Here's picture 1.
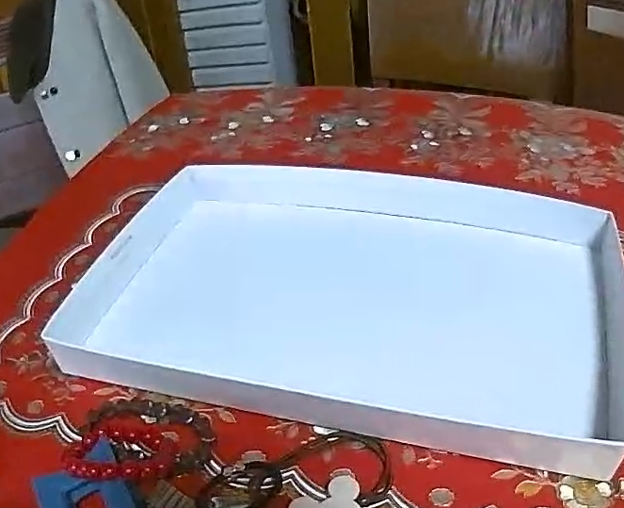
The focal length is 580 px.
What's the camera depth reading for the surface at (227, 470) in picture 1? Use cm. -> Depth: 27.3 cm.
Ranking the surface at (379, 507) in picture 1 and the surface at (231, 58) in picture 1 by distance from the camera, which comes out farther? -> The surface at (231, 58) in picture 1 sits farther back.
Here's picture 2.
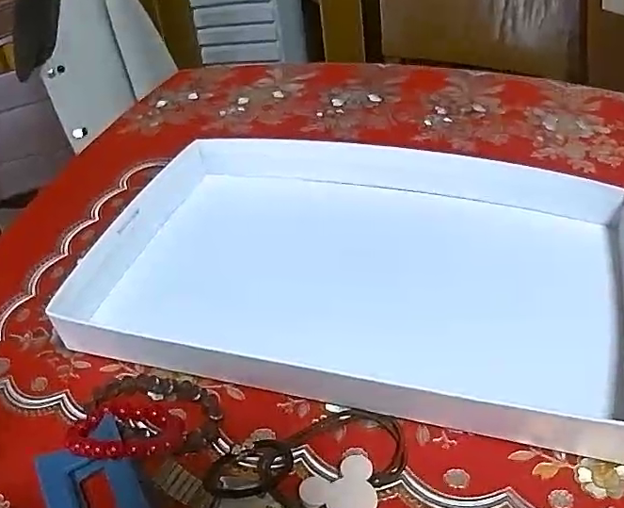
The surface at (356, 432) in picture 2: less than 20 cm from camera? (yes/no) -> No.
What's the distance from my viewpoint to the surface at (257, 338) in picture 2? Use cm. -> It's roughly 32.6 cm from the lens.
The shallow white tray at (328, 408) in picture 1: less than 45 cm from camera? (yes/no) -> Yes.
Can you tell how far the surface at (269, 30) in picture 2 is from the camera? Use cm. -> Roughly 115.8 cm from the viewpoint.
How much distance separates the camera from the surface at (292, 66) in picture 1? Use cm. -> Looks like 131.1 cm.
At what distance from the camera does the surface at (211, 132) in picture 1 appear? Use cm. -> 61.8 cm from the camera.
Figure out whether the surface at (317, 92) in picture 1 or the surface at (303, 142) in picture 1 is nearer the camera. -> That's the surface at (303, 142) in picture 1.
